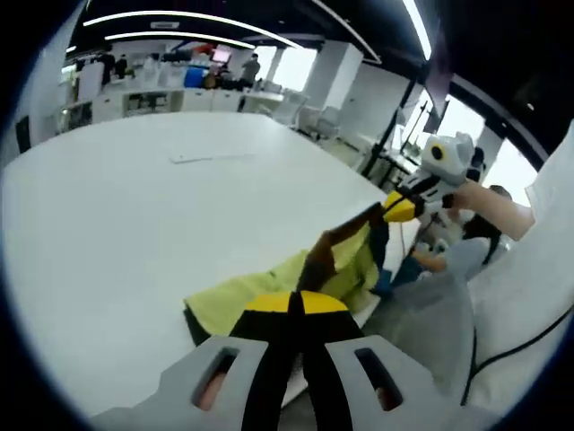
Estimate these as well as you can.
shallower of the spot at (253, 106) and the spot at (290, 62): the spot at (253, 106)
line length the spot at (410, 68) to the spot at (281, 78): 3.69 metres
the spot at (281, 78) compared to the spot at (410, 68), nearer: the spot at (410, 68)
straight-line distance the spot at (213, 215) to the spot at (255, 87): 3.80 metres
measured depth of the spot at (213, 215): 0.35 metres
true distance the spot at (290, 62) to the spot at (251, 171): 5.78 metres
